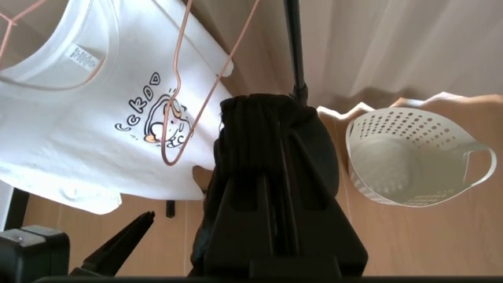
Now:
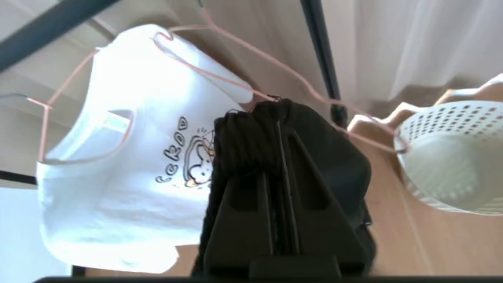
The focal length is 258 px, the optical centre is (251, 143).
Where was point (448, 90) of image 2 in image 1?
[400, 98]
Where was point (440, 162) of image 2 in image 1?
[382, 160]
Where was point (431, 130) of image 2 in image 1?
[379, 131]
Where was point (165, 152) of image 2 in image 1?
[130, 102]
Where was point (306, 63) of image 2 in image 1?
[280, 44]
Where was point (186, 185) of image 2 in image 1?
[145, 139]
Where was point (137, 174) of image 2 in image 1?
[97, 115]
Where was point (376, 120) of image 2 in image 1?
[336, 114]
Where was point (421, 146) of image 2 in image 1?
[369, 144]
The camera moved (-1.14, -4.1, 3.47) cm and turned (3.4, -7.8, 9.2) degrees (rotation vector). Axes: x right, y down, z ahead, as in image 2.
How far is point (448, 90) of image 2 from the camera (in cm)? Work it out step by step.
Same point in image 1: (400, 98)
Lens distortion: small
With the camera's turn undone = (400, 98) rotated by (-3.4, 7.8, -9.2) degrees = (440, 82)
Parallax in x = 440 - 448 = -8 px, too small to triangulate
Estimated depth ~ 105.2 cm
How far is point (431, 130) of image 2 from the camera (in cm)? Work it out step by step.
Same point in image 1: (379, 131)
Lens distortion: small
With the camera's turn undone = (379, 131) rotated by (-3.4, 7.8, -9.2) degrees = (423, 121)
Parallax in y = 121 - 130 = -9 px, too small to triangulate
Estimated depth ~ 107.0 cm
